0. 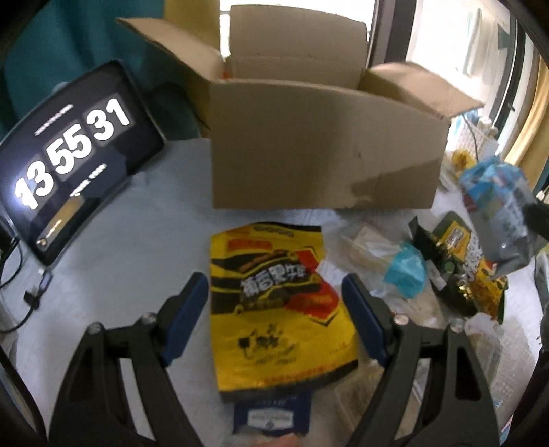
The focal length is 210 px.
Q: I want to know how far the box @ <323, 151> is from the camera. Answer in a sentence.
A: The camera is 6.4 inches from the box @ <323, 151>.
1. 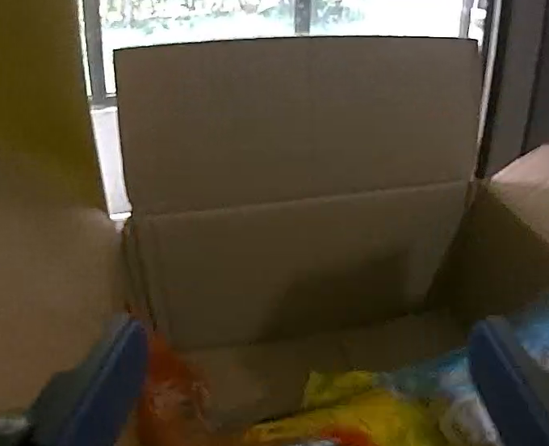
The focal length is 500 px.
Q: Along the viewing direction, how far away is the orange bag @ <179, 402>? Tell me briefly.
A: Close to 10.8 inches.
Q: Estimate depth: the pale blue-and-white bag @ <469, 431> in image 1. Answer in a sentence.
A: The pale blue-and-white bag @ <469, 431> in image 1 sits about 8.3 inches away.
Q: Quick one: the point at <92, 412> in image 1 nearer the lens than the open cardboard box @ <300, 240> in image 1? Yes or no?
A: Yes
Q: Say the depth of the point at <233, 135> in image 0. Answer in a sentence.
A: It's 5.7 inches away.
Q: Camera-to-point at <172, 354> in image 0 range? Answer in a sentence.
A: I'd estimate 2.4 inches.
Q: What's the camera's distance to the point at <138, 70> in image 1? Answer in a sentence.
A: The camera is 11.6 inches from the point at <138, 70> in image 1.
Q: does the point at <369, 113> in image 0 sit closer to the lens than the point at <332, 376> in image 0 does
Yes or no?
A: No
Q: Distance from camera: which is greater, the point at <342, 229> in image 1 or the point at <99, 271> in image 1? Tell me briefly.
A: Probably the point at <342, 229> in image 1.
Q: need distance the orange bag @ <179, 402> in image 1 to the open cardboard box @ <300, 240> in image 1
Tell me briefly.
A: Straight line: 5.7 inches.
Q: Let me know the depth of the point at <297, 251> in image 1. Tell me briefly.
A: 14.1 inches, roughly.
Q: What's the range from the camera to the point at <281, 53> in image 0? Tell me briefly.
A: Somewhere near 11.1 inches.
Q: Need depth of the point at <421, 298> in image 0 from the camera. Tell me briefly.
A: About 6.1 inches from the camera.
